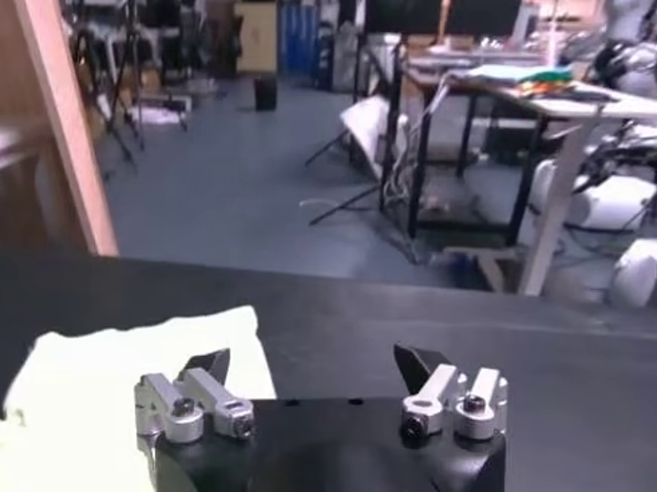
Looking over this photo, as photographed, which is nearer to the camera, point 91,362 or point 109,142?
point 91,362

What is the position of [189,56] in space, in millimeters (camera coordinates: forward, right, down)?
(5629, -1817, -2466)

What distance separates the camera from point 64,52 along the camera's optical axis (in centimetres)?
107.0

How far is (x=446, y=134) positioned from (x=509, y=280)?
7.476 feet

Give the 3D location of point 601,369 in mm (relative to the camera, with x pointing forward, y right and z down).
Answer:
(332, 197, 90)

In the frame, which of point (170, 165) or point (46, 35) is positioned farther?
point (170, 165)

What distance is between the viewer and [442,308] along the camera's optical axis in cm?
38.7

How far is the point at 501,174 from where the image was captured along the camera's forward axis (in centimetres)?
321.2

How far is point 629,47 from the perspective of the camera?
2.014 m

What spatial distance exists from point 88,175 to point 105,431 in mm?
998

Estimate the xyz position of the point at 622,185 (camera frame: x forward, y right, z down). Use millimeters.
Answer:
(2319, 1469, -303)

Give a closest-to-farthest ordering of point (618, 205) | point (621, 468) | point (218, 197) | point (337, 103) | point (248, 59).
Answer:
1. point (621, 468)
2. point (618, 205)
3. point (218, 197)
4. point (337, 103)
5. point (248, 59)

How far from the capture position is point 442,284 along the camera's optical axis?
1.866 m

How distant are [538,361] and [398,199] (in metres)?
2.091

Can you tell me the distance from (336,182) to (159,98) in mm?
2819

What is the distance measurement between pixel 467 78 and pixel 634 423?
1.600 metres

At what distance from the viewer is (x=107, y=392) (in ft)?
0.919

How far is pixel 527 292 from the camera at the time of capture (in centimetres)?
155.2

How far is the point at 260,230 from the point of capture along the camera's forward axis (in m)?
2.274

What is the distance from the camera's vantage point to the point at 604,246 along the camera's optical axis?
7.303 ft

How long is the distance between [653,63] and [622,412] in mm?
2208

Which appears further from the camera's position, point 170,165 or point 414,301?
point 170,165

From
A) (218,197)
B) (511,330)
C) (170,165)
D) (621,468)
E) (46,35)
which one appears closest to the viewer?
(621,468)
